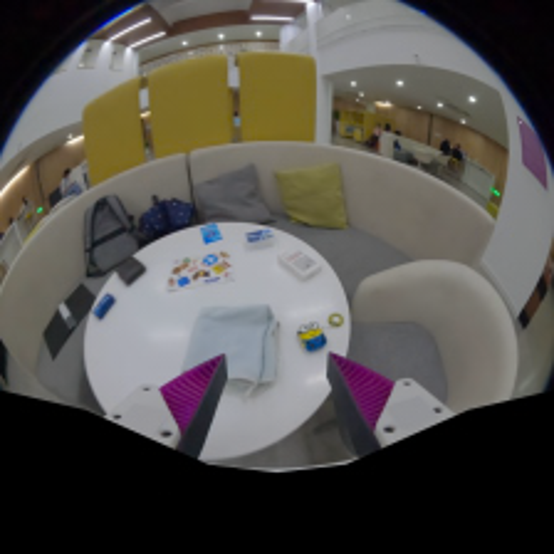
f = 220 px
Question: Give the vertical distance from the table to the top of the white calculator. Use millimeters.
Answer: Its top is 26 millimetres up.

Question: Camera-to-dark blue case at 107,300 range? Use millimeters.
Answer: I'd say 530 millimetres.

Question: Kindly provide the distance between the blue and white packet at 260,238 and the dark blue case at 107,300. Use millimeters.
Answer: About 563 millimetres apart.

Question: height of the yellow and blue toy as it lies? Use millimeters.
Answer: It's 28 millimetres tall.

